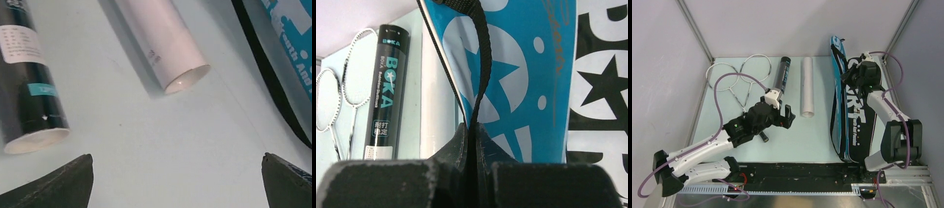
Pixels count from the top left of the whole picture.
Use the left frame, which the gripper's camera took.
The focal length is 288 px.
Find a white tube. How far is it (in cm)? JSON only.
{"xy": [149, 16], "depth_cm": 34.4}
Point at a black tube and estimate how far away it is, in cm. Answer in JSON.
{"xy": [6, 54], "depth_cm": 28.5}
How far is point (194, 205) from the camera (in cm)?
35.4
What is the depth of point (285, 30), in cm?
38.6
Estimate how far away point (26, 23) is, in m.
0.312
